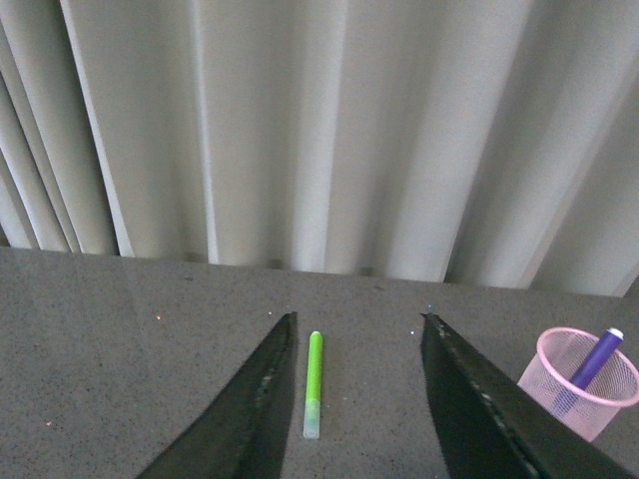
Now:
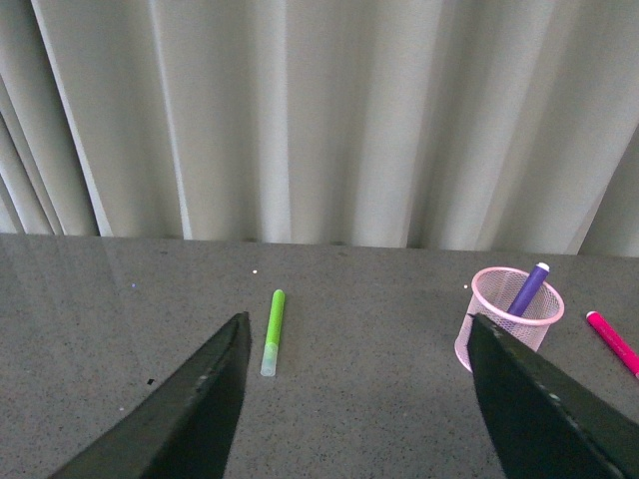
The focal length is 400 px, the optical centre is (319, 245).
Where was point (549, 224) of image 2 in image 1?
[597, 264]
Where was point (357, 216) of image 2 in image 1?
[395, 247]
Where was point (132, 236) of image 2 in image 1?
[153, 256]
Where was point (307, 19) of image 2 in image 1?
[365, 42]
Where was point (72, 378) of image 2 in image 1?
[97, 434]
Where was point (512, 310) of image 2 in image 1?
[576, 380]
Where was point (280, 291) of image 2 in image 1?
[317, 334]
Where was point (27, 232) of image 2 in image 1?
[42, 248]
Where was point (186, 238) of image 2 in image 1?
[211, 261]
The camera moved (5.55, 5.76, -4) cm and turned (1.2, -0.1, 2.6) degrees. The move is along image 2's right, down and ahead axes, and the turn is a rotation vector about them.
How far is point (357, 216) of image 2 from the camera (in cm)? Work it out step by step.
Same point in image 1: (395, 247)
Lens distortion: small
With the camera's turn undone = (395, 247) rotated by (-1.2, 0.1, -2.6) degrees = (396, 252)
Parallax in x = 396 - 357 = 39 px
Pixels from centre = 396 - 319 = 77 px
Depth = (focal length * move right - pixels from centre * move ahead) / parallax = (400 * 5.55 - 77 * (-4)) / 39 = (2220 - (-308)) / 39 = 2528 / 39 = 64.8 cm
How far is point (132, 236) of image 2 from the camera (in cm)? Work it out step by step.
Same point in image 1: (153, 256)
Lens distortion: small
With the camera's turn undone = (153, 256) rotated by (-1.2, 0.1, -2.6) degrees = (155, 272)
Parallax in y = 272 - 236 = 36 px
Pixels from centre = 272 - 245 = 27 px
Depth = (focal length * move down - pixels from centre * move ahead) / parallax = (400 * 5.76 - 27 * (-4)) / 36 = (2304 - (-108)) / 36 = 2412 / 36 = 67.0 cm
